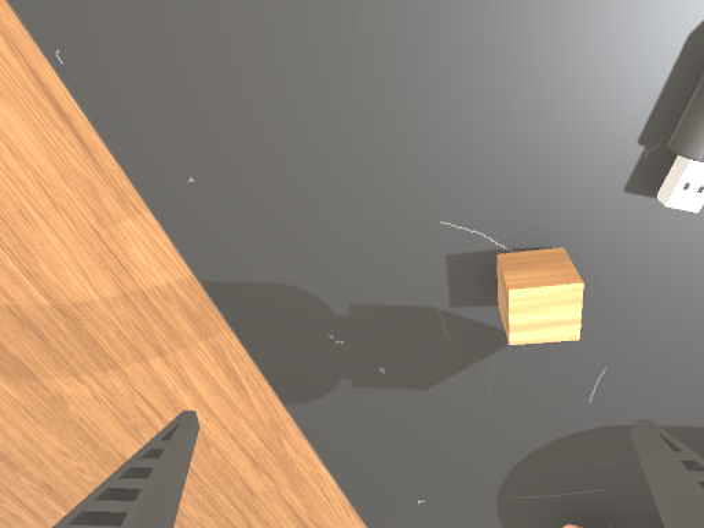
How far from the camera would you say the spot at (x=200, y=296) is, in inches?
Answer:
48.4in.
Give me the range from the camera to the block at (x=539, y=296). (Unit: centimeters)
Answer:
12.7cm.
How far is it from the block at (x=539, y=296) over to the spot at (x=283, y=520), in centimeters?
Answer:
177.3cm.
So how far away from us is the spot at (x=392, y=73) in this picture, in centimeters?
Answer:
11.9cm.
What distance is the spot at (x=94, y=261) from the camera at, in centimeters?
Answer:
120.0cm.
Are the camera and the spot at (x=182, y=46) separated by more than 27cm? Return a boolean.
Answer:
False
